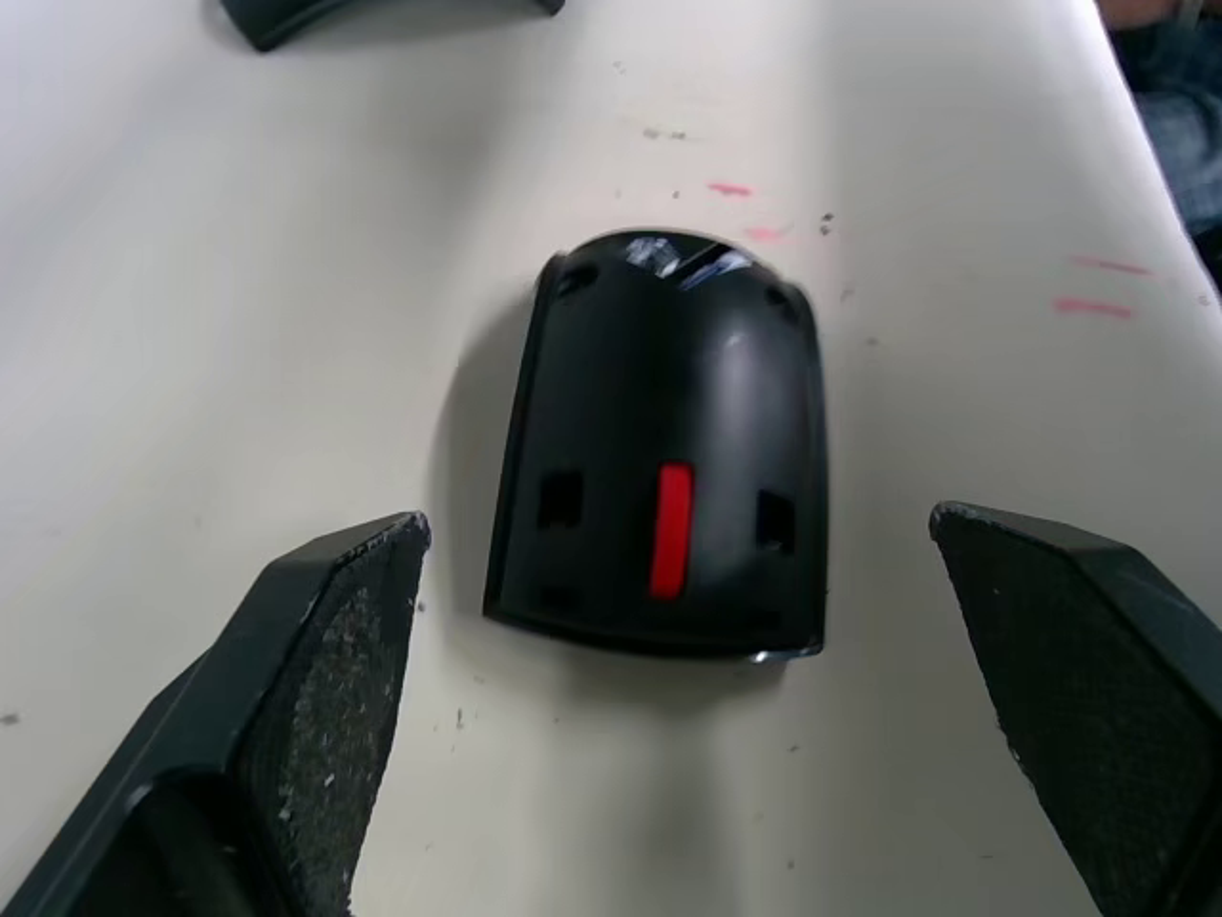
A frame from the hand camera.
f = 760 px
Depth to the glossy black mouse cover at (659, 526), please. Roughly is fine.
Close to 12 cm.

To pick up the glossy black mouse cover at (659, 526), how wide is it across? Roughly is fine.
Just about 6 cm.

